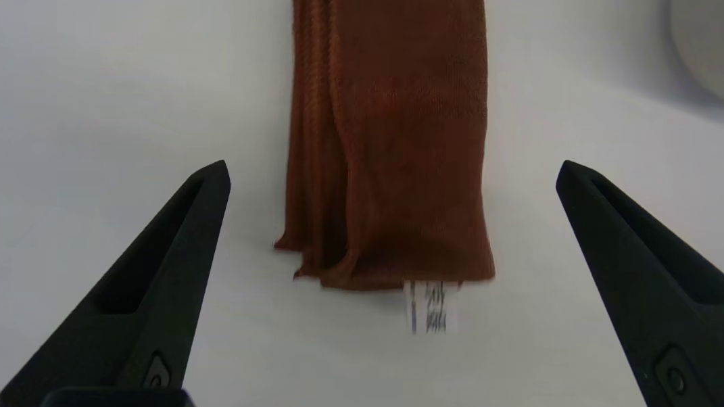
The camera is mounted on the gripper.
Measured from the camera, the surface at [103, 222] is 0.249 metres away.
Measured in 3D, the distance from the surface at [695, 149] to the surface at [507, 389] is 0.178 metres.
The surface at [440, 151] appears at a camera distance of 0.199 metres.
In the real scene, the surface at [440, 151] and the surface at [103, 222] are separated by 0.195 metres, point to point.
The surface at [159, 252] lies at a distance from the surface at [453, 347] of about 0.214 metres.
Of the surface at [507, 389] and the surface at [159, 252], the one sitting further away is the surface at [507, 389].
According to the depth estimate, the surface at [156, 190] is 0.247 metres from the camera.
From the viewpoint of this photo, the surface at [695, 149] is 0.251 metres away.
